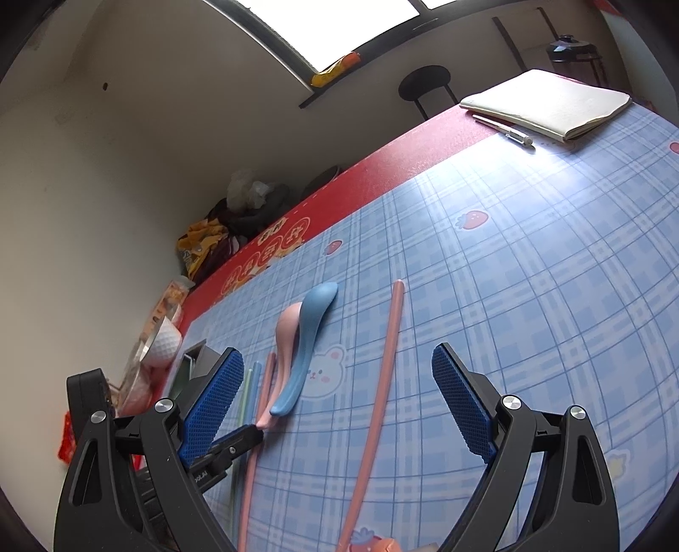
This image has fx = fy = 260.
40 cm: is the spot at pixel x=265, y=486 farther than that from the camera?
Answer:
no
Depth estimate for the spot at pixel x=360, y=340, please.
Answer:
20.2 cm, roughly.
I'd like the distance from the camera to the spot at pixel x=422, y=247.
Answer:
Looks like 22.0 cm.
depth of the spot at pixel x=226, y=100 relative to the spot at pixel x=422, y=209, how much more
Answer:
It's 71.3 cm deeper.
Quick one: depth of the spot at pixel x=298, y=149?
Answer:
I'd estimate 113.1 cm.
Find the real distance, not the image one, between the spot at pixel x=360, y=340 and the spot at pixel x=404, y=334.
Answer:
3.9 cm
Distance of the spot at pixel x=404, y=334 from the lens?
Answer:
I'd estimate 17.7 cm.
